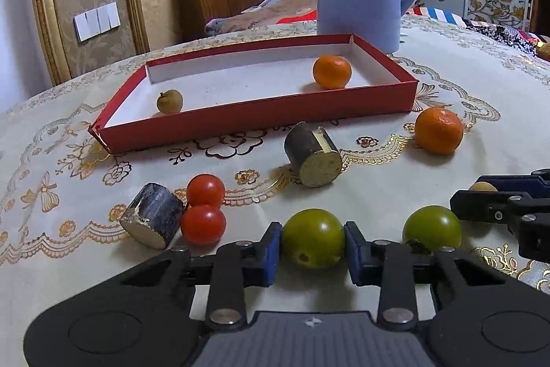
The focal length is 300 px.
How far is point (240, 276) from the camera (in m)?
0.079
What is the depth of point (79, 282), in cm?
13.6
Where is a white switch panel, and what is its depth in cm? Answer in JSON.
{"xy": [97, 21], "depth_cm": 69.9}
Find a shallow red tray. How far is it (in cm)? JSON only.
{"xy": [256, 117], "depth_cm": 26.0}
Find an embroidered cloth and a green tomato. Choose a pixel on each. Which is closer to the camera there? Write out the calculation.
Embroidered cloth: at (493, 86), depth ≈ 37.0 cm
Green tomato: at (313, 237), depth ≈ 13.7 cm
Depths: 13.7 < 37.0
Closer: green tomato
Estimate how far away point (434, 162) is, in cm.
23.3
